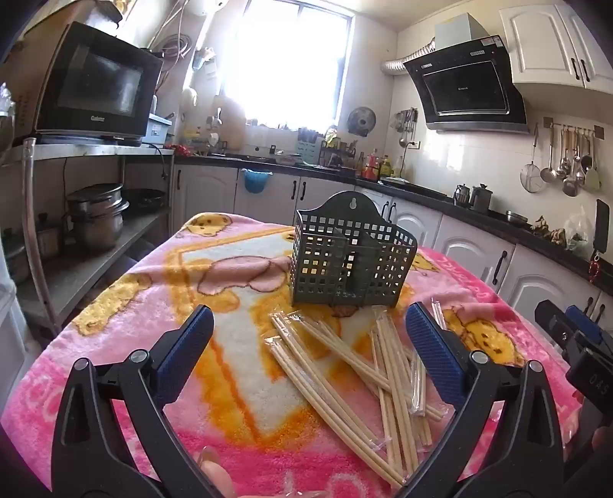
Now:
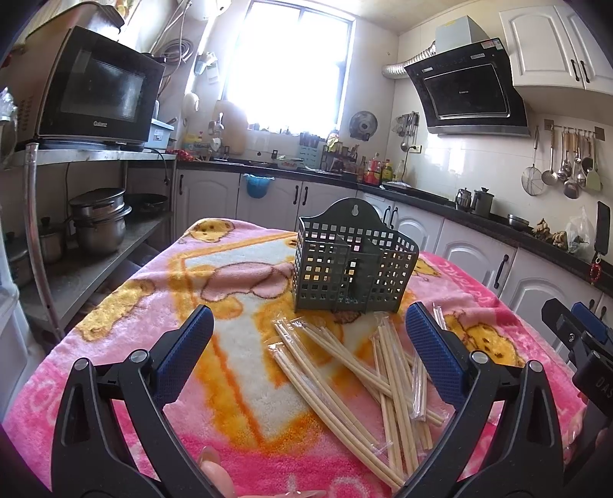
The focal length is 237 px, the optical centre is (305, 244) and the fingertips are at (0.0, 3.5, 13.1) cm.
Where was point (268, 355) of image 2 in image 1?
[265, 349]
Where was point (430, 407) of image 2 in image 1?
[429, 402]
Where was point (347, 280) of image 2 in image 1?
[345, 274]
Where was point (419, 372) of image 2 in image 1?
[418, 367]
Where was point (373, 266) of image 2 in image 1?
[371, 260]
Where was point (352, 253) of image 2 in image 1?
[350, 246]
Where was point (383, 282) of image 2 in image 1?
[381, 276]
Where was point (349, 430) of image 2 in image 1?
[348, 425]
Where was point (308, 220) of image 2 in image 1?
[306, 213]
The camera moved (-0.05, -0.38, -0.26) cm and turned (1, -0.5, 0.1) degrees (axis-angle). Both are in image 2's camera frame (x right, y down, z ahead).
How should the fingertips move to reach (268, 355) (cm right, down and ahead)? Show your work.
Match in image 1: (265, 349)
Lens distortion: small
With the camera's turn undone = (265, 349) rotated by (-1, 0.5, -0.1) degrees = (267, 354)
Parallax in x = 267 − 268 = -1 px, too small to triangulate
Depth by eye ≈ 23.5 cm
Right of the camera ≈ -4.1 cm
Down from the camera ≈ 12.1 cm
Offset = (right, down, depth) − fingertips = (-4.1, 12.1, 23.5) − (0.0, 3.5, 13.1) = (-4.1, 8.6, 10.4) cm
Would closing now pinch that exact spot? no
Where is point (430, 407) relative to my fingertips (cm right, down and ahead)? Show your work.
Match in image 1: (429, 402)
Lens distortion: too large to triangulate
Depth by eye ≈ 16.7 cm
Right of the camera ≈ 12.3 cm
Down from the camera ≈ 16.1 cm
Offset = (right, down, depth) − fingertips = (12.3, 16.1, 16.7) − (0.0, 3.5, 13.1) = (12.3, 12.6, 3.6) cm
Would closing now pinch that exact spot? no
